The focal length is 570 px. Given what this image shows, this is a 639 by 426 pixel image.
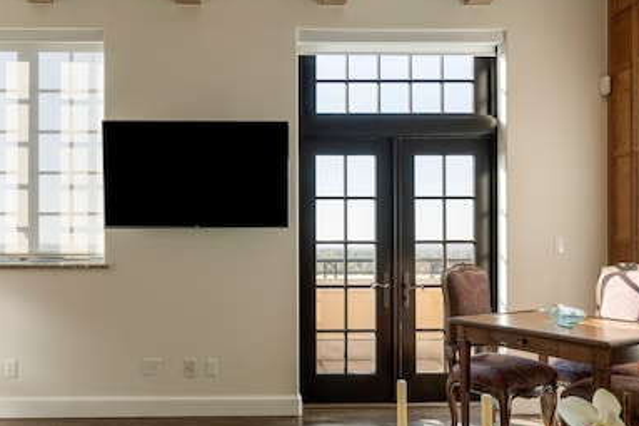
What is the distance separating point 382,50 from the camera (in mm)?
4464

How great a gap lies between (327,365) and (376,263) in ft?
2.85

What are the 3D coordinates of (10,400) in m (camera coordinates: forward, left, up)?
(3.89, 2.21, -1.34)

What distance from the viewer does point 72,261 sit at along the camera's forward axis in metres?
4.03

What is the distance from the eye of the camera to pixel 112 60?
13.3ft

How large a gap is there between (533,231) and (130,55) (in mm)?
3221

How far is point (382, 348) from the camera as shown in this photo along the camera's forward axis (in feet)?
14.6

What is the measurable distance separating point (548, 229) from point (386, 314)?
4.42ft

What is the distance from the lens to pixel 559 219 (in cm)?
446

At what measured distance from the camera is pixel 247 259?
4143 mm

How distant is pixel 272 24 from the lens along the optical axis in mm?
4214

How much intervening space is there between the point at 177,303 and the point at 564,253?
288cm

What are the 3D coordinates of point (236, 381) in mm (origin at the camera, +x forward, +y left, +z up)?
(4100, 612, -1226)

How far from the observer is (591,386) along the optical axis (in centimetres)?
301

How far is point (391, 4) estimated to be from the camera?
435cm

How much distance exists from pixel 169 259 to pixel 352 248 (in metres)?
1.40

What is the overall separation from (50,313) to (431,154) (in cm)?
308

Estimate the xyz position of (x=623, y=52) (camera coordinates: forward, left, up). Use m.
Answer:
(4.35, -2.14, 1.13)
